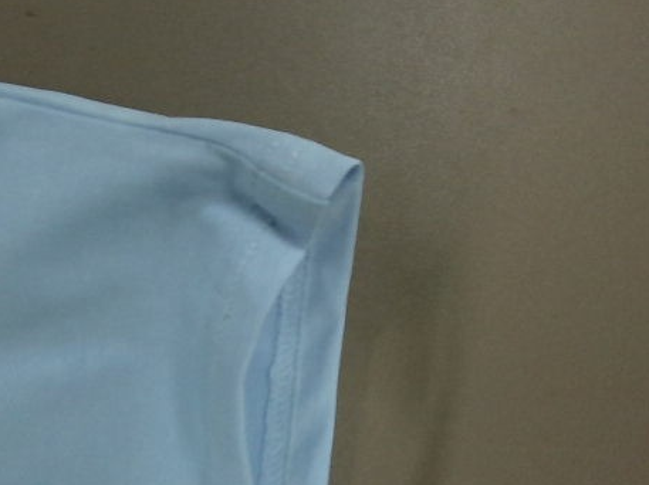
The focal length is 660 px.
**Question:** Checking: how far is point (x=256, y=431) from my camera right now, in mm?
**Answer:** ~193 mm

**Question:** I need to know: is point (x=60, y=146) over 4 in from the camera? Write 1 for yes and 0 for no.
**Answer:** 1

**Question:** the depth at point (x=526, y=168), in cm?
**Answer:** ~21.6 cm

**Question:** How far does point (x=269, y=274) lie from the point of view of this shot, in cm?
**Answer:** ~19.7 cm

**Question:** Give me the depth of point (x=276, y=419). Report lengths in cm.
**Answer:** ~19.4 cm

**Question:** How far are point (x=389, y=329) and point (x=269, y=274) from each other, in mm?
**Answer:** ~41 mm

